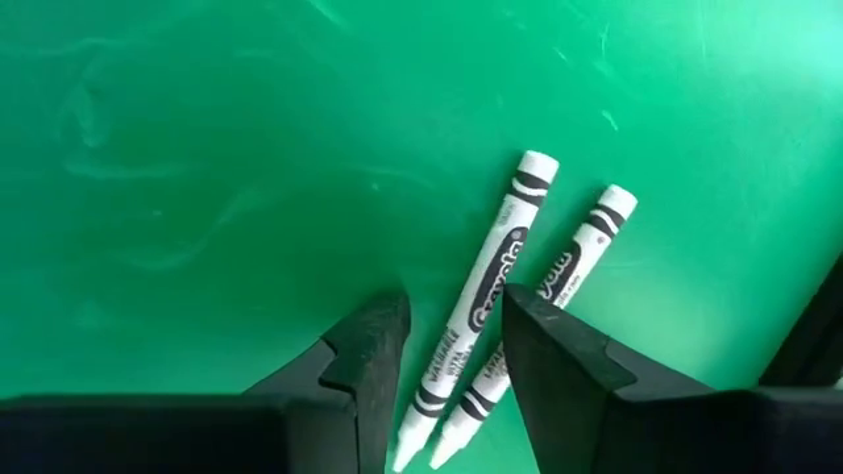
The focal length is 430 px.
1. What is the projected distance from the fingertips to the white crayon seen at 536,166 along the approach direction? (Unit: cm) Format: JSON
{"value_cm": 1.0}
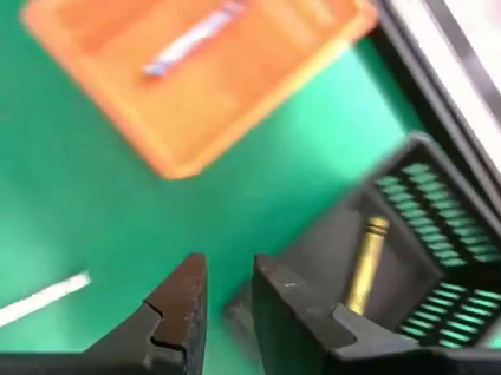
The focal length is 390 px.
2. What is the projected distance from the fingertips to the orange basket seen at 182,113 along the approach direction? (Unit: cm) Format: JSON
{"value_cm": 15.9}
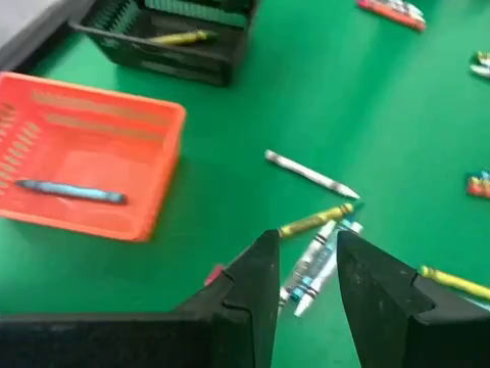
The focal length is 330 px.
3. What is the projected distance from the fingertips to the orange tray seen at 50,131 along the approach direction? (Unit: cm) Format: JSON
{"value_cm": 20.3}
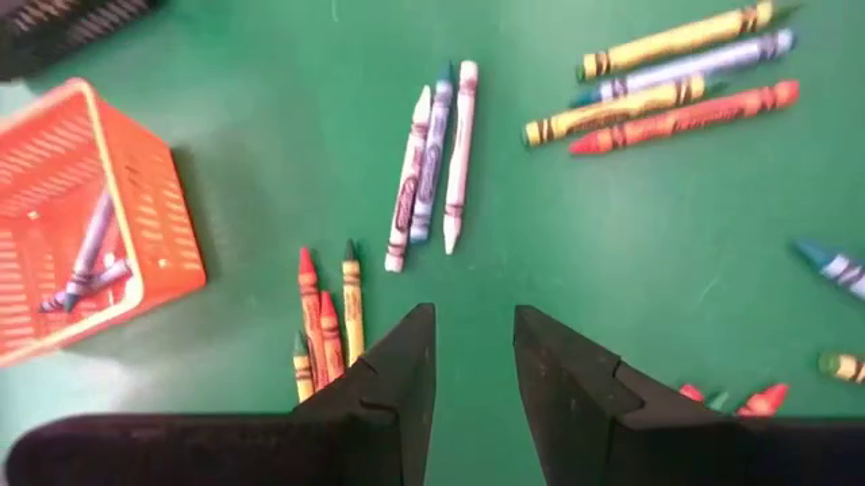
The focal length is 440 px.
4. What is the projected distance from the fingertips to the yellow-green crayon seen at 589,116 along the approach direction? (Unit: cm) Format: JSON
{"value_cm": 11.1}
